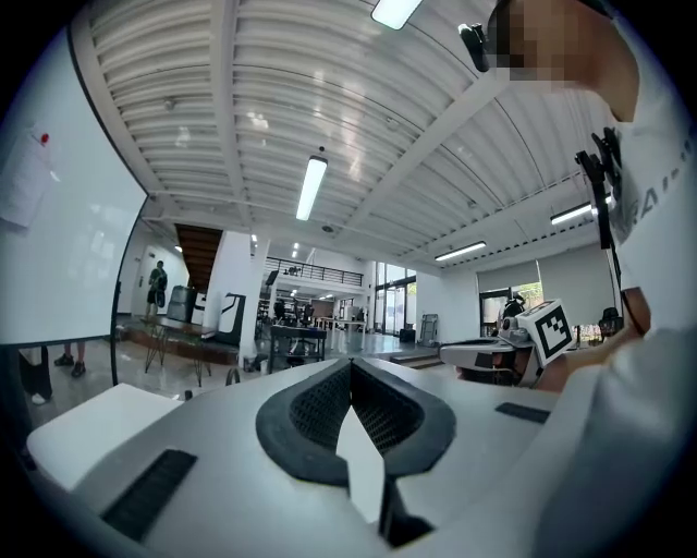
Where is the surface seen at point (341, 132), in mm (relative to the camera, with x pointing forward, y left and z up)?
(1389, 75, 1520)

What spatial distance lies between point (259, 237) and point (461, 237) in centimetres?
420.0

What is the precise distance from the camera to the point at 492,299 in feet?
12.53

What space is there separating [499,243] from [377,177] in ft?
11.42

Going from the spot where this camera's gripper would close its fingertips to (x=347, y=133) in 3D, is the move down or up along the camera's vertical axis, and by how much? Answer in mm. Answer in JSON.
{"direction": "up", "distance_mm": 1566}

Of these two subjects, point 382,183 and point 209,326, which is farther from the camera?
point 209,326

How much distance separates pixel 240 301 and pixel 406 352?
430.8 cm

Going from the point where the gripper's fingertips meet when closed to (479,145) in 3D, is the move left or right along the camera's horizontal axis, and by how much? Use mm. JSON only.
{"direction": "right", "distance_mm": 1403}

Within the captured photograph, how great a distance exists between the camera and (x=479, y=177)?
1.61 metres

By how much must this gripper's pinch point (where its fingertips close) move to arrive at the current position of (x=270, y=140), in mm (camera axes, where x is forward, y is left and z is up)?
(1334, 892, 1622)

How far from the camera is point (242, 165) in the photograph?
1754 millimetres

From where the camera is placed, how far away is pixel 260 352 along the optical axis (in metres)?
2.79

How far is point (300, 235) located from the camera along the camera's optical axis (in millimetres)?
3500

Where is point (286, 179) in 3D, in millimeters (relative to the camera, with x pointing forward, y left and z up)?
(2072, 880, 1414)

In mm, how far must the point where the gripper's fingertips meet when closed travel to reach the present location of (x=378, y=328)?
6452

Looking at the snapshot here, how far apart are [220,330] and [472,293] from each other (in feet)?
21.39

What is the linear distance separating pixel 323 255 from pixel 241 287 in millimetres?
3030

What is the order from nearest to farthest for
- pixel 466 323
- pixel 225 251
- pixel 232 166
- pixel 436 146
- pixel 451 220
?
pixel 436 146, pixel 232 166, pixel 451 220, pixel 225 251, pixel 466 323

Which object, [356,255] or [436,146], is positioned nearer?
[436,146]

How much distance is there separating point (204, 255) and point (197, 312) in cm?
151.0

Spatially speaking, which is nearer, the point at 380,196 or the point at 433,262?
the point at 380,196

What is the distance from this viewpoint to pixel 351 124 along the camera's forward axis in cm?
129.6

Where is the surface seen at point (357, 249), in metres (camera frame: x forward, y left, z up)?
(4.050, -0.225, 0.725)

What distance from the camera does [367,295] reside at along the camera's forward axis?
626.1 cm

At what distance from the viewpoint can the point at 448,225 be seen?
9.240ft

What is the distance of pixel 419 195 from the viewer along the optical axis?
7.241 feet

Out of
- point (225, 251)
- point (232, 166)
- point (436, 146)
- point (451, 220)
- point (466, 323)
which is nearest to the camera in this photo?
point (436, 146)
